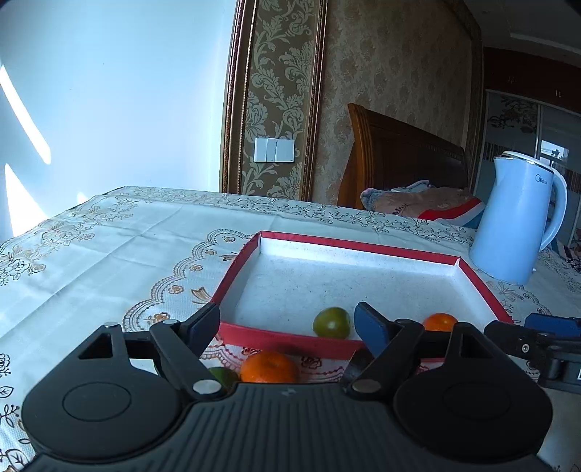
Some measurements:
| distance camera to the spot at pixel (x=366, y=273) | 37 cm |
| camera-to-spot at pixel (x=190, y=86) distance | 76 cm |
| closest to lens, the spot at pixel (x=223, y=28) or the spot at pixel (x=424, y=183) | The spot at pixel (x=223, y=28) |
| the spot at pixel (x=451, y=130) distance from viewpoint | 201 cm |
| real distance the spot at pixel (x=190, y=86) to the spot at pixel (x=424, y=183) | 147 cm |
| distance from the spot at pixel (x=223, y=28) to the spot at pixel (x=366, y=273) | 92 cm |
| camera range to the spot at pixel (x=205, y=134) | 85 cm |
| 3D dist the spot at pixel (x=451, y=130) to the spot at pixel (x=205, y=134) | 222 cm |
